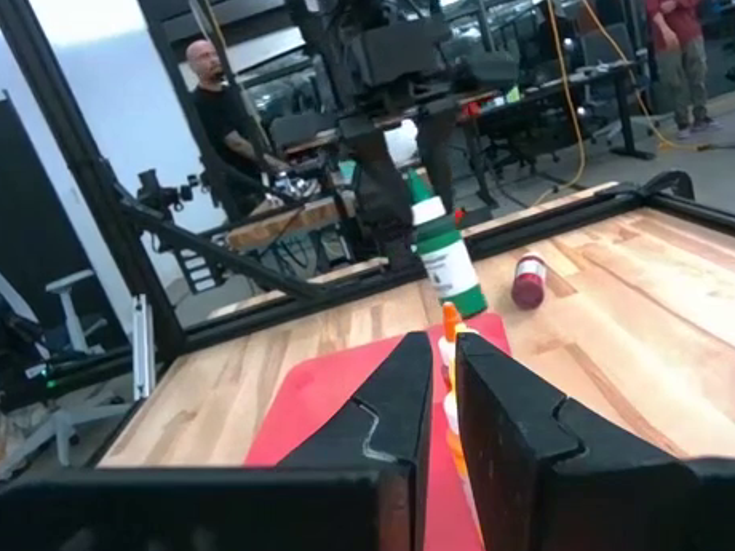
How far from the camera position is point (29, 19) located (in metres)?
0.669

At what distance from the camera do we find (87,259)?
3249 millimetres

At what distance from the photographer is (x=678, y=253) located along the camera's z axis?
55.5 centimetres

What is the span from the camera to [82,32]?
133.15 inches

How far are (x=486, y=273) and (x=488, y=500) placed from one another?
0.627 metres

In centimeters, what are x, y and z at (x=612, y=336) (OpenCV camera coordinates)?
(21.9, 5.4, 44.9)

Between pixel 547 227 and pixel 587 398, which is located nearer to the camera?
pixel 587 398

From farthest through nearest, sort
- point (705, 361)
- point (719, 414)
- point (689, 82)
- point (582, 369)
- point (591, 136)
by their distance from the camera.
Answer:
point (591, 136) → point (689, 82) → point (582, 369) → point (705, 361) → point (719, 414)

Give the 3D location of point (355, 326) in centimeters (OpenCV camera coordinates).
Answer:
(-1.4, 6.6, 68.1)

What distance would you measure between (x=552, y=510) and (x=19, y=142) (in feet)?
12.233

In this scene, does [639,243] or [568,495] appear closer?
[568,495]

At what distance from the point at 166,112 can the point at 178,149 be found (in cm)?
25.0

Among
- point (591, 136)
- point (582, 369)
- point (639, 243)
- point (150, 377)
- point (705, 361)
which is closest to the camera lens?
point (705, 361)

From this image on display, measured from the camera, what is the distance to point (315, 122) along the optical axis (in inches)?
14.44

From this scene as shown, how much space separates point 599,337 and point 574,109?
4.527 meters

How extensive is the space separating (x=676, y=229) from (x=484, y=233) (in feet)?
0.885

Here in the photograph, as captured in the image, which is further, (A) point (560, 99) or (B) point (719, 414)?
(A) point (560, 99)

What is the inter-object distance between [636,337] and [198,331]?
2.090 feet

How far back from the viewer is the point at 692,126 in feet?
14.234

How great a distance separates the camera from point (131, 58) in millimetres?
3468

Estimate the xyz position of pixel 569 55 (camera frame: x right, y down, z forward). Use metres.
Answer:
(1.749, -1.905, 4.347)

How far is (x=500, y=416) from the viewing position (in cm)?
7.5

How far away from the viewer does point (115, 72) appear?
3.449 metres
